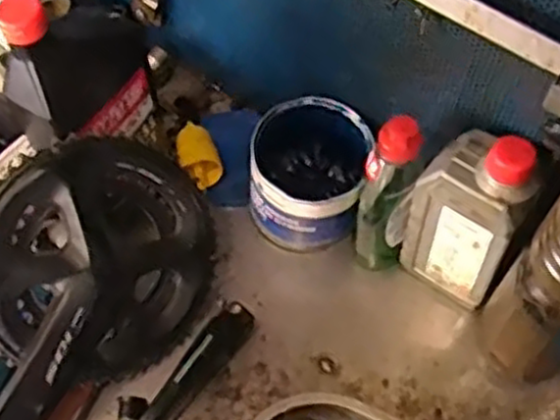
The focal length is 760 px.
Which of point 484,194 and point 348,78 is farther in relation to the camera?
point 348,78

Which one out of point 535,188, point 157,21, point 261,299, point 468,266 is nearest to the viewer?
point 535,188

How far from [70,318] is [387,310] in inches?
10.58

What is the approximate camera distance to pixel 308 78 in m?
0.660

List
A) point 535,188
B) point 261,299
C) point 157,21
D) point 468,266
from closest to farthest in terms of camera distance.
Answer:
point 535,188
point 468,266
point 261,299
point 157,21

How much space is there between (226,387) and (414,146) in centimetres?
24.6

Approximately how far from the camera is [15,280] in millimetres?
547

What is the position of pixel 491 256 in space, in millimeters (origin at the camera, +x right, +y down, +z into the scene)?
(160, 35, 571)

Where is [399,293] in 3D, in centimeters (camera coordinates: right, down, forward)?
(10.5, 7.4, 66.4)

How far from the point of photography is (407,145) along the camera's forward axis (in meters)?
0.553

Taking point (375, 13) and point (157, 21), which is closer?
point (375, 13)

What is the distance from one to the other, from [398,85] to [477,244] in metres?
0.137

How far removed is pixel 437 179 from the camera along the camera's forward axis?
1.783ft

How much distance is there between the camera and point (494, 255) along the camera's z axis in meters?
0.568

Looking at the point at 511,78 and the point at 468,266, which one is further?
the point at 468,266

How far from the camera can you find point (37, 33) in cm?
48.9

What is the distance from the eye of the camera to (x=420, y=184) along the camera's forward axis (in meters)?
0.562

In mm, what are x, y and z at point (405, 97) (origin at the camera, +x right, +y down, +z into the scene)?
(98, -88, 597)

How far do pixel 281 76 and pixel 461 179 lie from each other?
22.7cm

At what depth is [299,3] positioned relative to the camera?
0.605m

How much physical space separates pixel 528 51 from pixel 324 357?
0.966 ft

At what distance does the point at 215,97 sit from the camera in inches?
30.06

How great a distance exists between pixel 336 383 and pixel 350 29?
281mm
